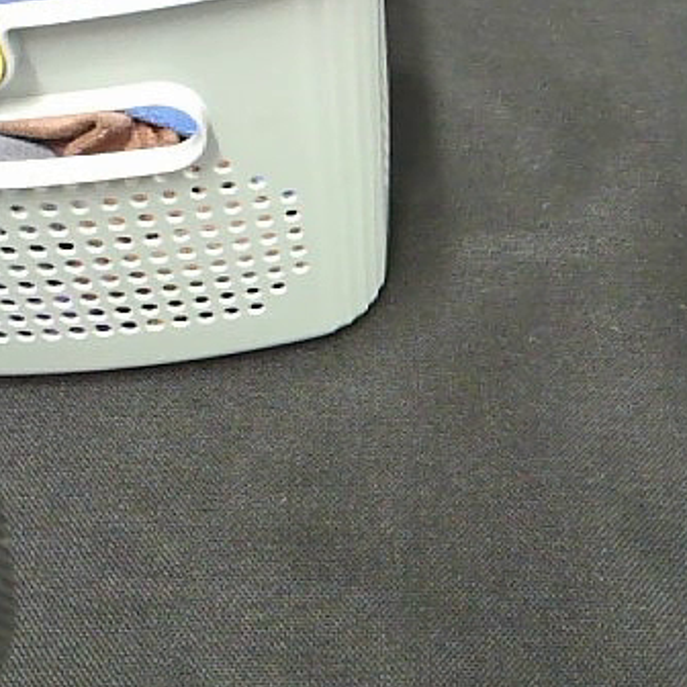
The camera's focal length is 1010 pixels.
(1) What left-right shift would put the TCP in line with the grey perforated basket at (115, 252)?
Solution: 4.2in left
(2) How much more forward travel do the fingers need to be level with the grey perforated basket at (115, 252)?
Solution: ~9.9in
